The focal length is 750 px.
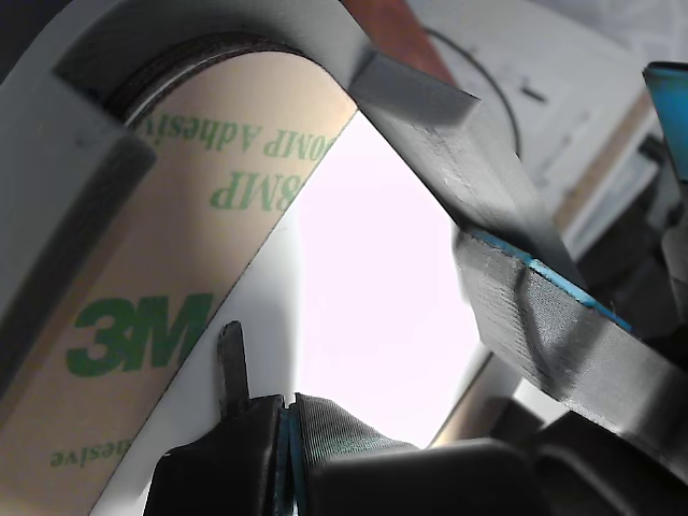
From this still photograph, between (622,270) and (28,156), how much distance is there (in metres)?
2.14

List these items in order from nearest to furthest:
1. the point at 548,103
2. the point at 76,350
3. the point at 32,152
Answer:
the point at 32,152 → the point at 76,350 → the point at 548,103

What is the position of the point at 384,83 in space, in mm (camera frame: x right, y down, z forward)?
(4, -28, 107)

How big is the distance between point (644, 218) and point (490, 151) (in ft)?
6.96

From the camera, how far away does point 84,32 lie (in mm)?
74

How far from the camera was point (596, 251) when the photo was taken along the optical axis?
6.609ft

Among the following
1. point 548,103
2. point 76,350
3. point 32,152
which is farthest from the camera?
point 548,103

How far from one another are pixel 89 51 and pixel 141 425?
0.183ft

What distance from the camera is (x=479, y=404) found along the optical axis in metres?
0.20

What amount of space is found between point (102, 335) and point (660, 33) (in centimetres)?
224.6

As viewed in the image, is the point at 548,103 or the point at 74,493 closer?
the point at 74,493

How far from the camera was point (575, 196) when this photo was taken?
5.612 ft

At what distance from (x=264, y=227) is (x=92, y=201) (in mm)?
41

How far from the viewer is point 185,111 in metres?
0.08

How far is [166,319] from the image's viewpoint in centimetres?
9.8

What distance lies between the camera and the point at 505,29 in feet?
6.08

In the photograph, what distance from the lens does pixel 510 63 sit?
182.3 centimetres

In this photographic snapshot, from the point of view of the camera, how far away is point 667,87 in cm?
14.0

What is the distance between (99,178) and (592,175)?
1794mm

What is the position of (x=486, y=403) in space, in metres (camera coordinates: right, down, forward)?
(0.036, 0.036, 0.202)

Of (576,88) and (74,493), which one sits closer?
(74,493)

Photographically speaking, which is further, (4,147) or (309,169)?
(309,169)

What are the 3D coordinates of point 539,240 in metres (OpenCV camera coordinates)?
(0.034, -0.006, 0.133)
